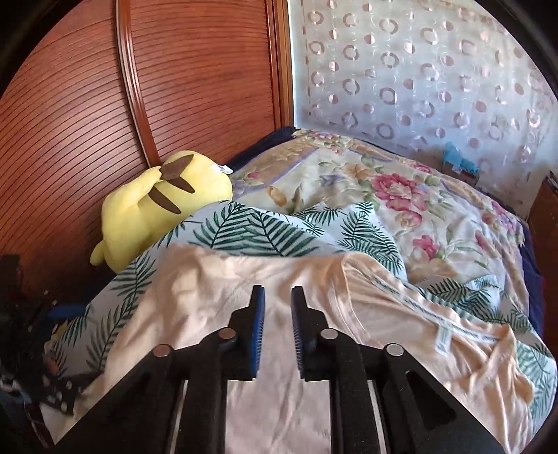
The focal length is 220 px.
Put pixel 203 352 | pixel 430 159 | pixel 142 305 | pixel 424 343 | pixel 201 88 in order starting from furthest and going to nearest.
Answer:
pixel 430 159
pixel 201 88
pixel 142 305
pixel 424 343
pixel 203 352

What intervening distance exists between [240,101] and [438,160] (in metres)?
1.47

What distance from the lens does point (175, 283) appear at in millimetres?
202

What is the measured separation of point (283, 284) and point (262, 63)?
0.95 metres

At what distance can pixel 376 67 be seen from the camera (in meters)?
1.08

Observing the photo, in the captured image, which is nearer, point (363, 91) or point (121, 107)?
point (121, 107)

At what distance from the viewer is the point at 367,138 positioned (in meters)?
1.52

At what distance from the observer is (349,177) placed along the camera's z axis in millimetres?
818

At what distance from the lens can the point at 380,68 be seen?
1072mm

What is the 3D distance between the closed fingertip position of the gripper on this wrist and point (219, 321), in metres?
0.08

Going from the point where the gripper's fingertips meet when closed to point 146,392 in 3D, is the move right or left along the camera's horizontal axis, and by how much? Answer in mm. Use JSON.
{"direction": "left", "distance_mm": 41}

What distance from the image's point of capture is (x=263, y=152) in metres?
0.86

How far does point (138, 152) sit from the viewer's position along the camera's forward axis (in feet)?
1.69

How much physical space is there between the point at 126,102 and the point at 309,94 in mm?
1615

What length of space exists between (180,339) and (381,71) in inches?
71.38

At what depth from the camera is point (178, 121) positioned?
0.57 metres

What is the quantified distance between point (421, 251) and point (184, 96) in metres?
0.88

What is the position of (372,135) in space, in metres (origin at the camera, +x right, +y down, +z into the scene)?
(0.768, -0.833, 1.471)

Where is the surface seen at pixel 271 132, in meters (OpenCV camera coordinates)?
(-0.031, -0.523, 0.972)

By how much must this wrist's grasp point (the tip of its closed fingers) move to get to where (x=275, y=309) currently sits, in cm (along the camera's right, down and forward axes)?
(-0.3, 2.8, 5.8)

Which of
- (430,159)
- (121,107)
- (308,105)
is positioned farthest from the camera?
(308,105)

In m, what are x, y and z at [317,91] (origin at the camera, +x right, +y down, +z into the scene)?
(0.341, -1.252, 1.498)

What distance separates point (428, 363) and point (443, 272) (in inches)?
19.12

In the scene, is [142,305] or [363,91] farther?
[363,91]

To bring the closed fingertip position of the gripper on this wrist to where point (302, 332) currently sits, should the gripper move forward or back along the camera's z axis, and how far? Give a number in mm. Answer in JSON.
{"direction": "back", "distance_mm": 46}

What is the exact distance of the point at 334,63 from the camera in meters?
1.24
